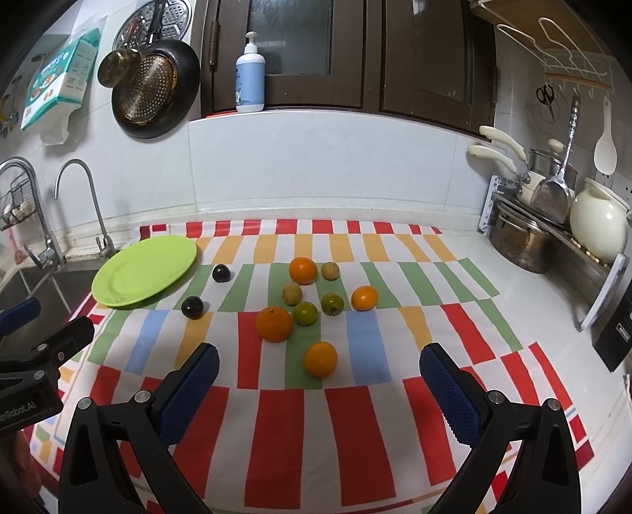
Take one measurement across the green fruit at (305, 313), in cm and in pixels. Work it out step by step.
Physical size ≈ 2.9 cm
Edge pixels: (305, 301), (305, 325)
Size in pixels = 325 - 301 = 24 px
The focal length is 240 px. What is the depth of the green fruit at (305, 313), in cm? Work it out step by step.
Depth = focal length × physical size / size in pixels = 240 × 2.9 / 24 = 29.0 cm
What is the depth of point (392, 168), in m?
0.482
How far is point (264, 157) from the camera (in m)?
0.446
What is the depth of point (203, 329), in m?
0.270
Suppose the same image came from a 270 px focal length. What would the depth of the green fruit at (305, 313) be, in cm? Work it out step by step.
Depth = focal length × physical size / size in pixels = 270 × 2.9 / 24 = 32.6 cm
